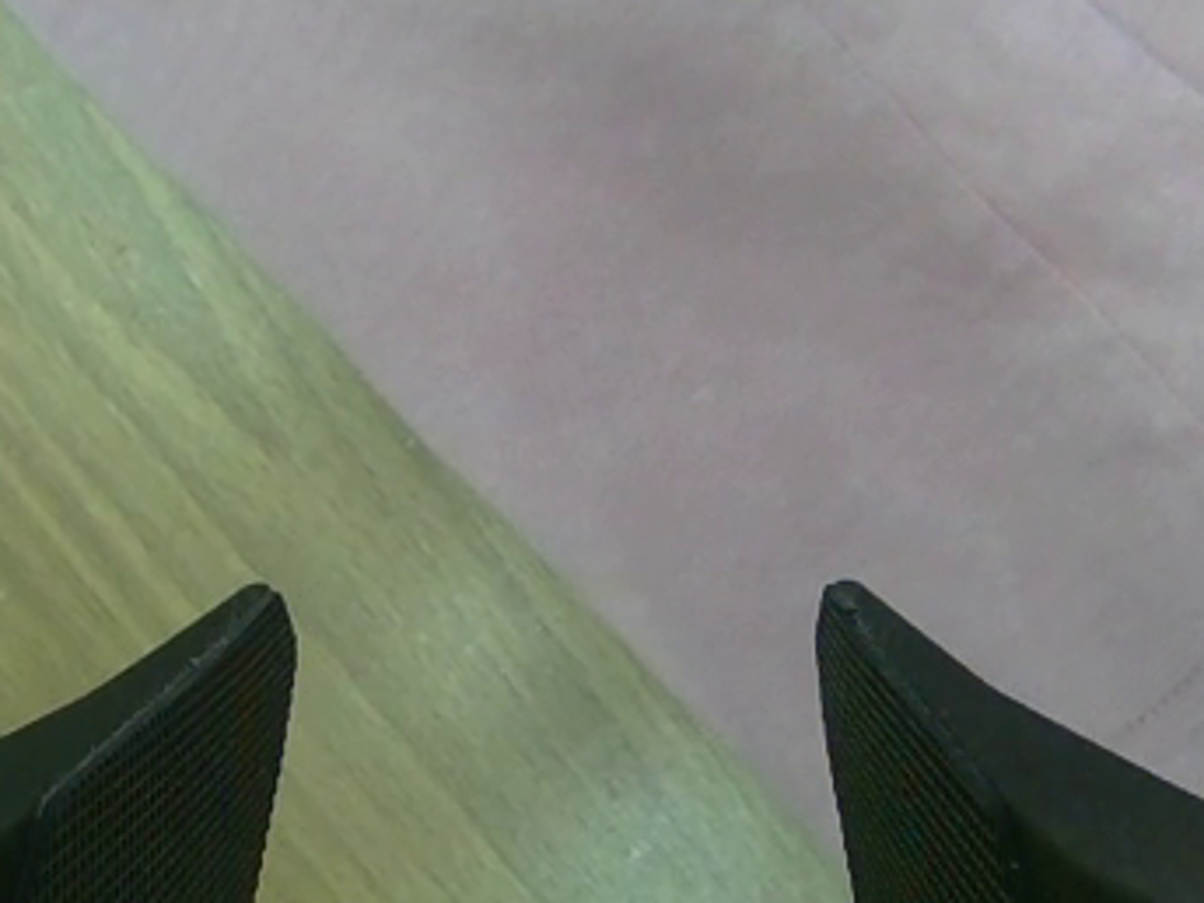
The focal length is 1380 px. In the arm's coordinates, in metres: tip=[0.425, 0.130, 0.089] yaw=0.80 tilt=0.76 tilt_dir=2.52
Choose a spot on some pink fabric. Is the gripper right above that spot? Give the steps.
Pink fabric: at (1023, 113)
Spot straight below the gripper: (626, 506)
Offset right in the image ~ 0.060 m
Offset up in the image ~ 0.059 m
Image right, in the arm's axes = (cos(yaw), sin(yaw)) = (cos(0.80), sin(0.80)) = (0.697, 0.717)
Image up, in the arm's axes = (-sin(yaw), cos(yaw)) = (-0.717, 0.697)
Move = offset right * image right + offset up * image up = 0.060 * (0.697, 0.717) + 0.059 * (-0.717, 0.697) = (0.000, 0.084) m
Target = tip + move = (0.425, 0.130) + (0.000, 0.084) = (0.425, 0.214) m
Length of the move = sqrt(0.000**2 + 0.084**2) = 0.084 m
Lined up (within 0.02 m)? 0.084 >= 0.02, so no
